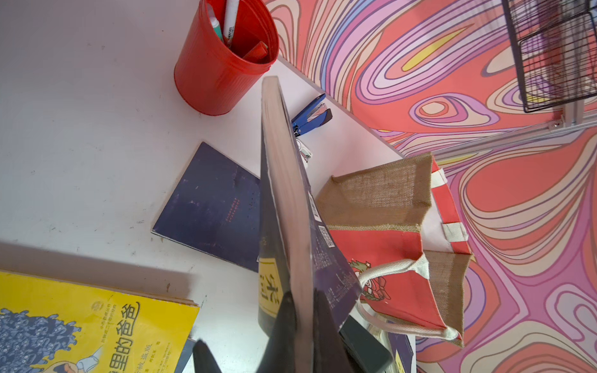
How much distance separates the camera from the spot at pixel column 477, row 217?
Roughly 72.6 cm.
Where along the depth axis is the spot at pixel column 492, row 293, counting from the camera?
Roughly 65.0 cm.
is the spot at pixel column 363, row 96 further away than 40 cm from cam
Yes.
